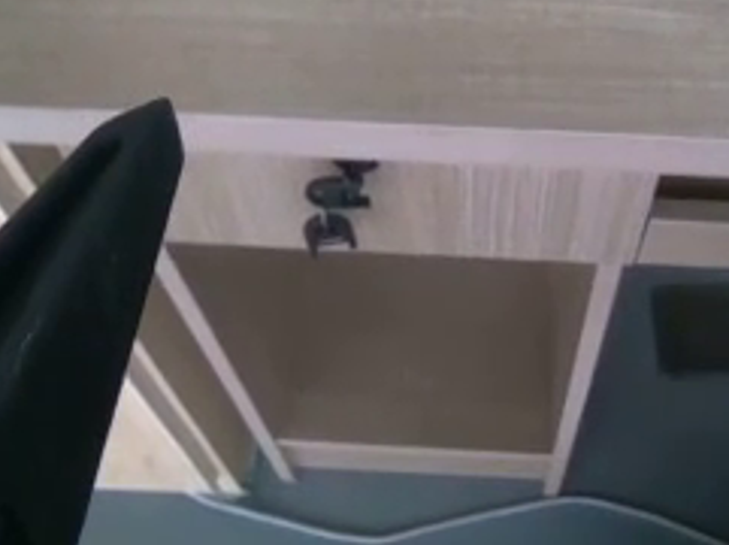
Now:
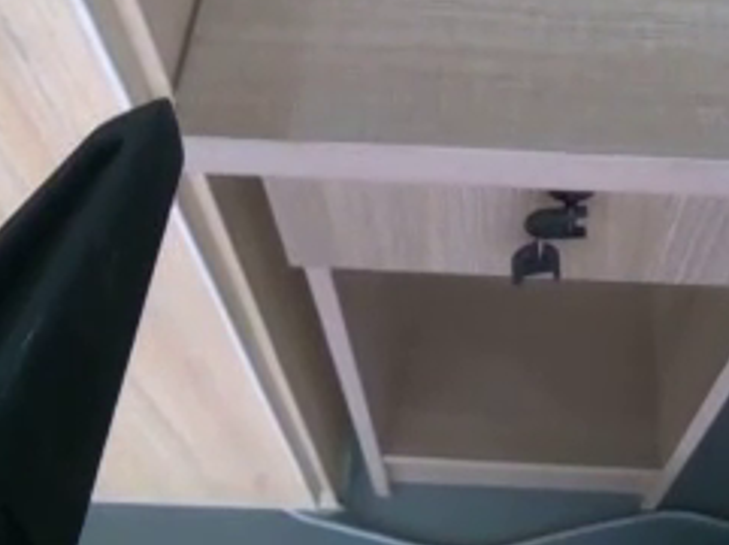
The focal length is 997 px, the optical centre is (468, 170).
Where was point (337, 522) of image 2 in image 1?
[240, 506]
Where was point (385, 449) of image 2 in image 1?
[278, 432]
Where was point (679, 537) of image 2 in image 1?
[578, 522]
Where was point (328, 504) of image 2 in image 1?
[228, 487]
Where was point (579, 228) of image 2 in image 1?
[362, 198]
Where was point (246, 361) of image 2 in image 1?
hidden
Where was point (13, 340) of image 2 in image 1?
on the gripper
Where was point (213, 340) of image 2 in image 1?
hidden
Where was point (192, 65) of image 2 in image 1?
out of view
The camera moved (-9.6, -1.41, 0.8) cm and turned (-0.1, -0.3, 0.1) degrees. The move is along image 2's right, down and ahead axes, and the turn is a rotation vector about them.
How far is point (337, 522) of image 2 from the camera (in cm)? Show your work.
Same point in image 1: (240, 506)
Lens distortion: small
With the camera's turn undone = (240, 506) rotated by (0.1, 0.3, -0.1) degrees = (246, 504)
Parallax in x = 246 - 337 = -91 px
Pixels from centre = 246 - 468 = -222 px
Depth = (focal length * move right - pixels from centre * move ahead) / parallax = (997 * (-9.6) - (-222) * 0.8) / (-91) = (-9571.2 - (-177.6)) / (-91) = -9393.6 / (-91) = 103.2 cm
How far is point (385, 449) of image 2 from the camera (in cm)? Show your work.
Same point in image 1: (278, 432)
Lens distortion: small
With the camera's turn undone = (278, 432) rotated by (0.1, 0.3, -0.1) degrees = (284, 430)
Parallax in x = 284 - 385 = -101 px
Pixels from centre = 284 - 468 = -184 px
Depth = (focal length * move right - pixels from centre * move ahead) / parallax = (997 * (-9.6) - (-184) * 0.8) / (-101) = (-9571.2 - (-147.2)) / (-101) = -9424 / (-101) = 93.3 cm
